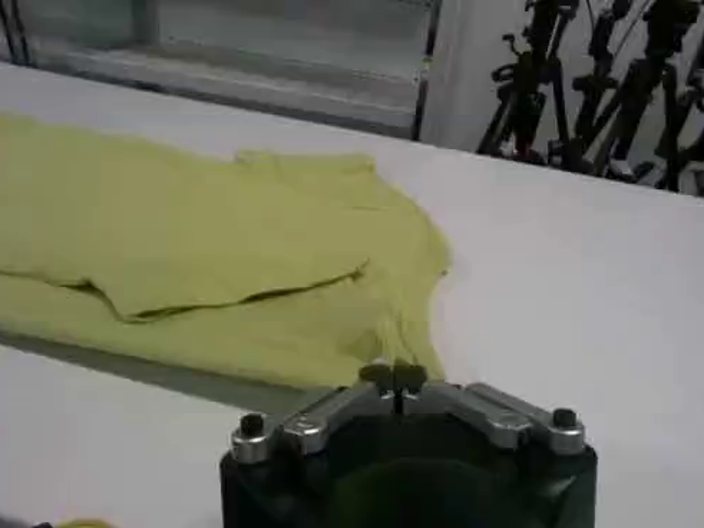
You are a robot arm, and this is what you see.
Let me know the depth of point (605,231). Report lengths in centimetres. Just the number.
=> 46.7
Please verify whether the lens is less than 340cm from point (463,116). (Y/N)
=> Y
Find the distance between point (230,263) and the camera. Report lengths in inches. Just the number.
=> 13.6
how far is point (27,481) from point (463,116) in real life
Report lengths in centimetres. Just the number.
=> 152.0
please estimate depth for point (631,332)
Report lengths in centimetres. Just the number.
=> 32.2
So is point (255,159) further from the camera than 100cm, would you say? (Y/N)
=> N
